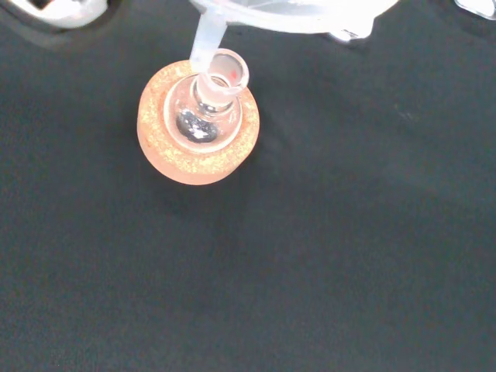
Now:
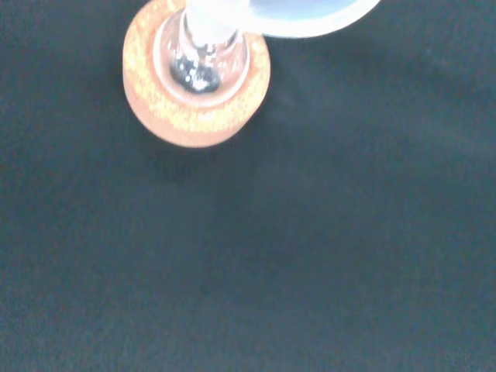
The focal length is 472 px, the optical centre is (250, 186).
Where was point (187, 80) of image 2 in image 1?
[191, 131]
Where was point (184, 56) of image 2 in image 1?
[188, 112]
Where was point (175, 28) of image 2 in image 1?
[182, 90]
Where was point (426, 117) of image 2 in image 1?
[393, 162]
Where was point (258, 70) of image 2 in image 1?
[249, 123]
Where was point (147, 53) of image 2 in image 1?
[159, 110]
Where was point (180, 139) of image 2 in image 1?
[184, 179]
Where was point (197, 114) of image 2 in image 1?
[198, 159]
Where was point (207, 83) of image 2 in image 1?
[207, 134]
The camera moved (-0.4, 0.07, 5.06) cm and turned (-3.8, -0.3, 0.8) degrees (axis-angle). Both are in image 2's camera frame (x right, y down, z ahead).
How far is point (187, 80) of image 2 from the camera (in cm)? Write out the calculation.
Same point in image 1: (191, 131)
Lens distortion: small
With the camera's turn undone = (191, 131) rotated by (3.8, 0.3, -0.8) degrees = (192, 100)
Shift in y = 100 − 80 = 20 px
Pixels from centre = 100 − 186 = -86 px
Depth = (focal length × move down − pixels from centre × move ahead) ÷ shift = (472 × 0.07 − (-86) × 5.06) ÷ 20 = (33.04 − (-435.16)) ÷ 20 = 468.2 ÷ 20 = 23.4 cm
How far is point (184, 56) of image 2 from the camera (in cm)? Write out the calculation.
Same point in image 1: (188, 112)
Lens distortion: small
With the camera's turn undone = (188, 112) rotated by (3.8, 0.3, -0.8) degrees = (188, 80)
Shift in y = 80 − 56 = 24 px
Pixels from centre = 80 − 186 = -106 px
Depth = (focal length × move down − pixels from centre × move ahead) ÷ shift = (472 × 0.07 − (-106) × 5.06) ÷ 24 = (33.04 − (-536.36)) ÷ 24 = 569.4 ÷ 24 = 23.7 cm
